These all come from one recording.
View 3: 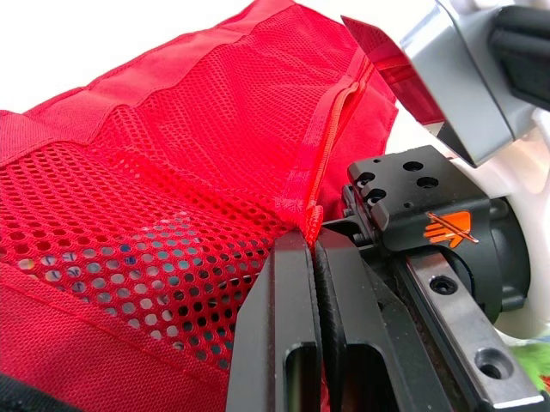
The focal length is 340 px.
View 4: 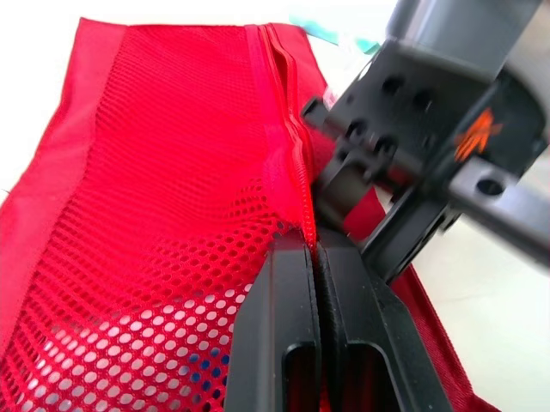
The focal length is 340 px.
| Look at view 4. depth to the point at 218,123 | 18 cm. |
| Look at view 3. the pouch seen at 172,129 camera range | 14 cm. |
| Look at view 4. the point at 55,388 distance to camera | 9 cm. |
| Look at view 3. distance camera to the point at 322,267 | 8 cm. |
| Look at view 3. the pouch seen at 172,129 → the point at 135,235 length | 6 cm. |
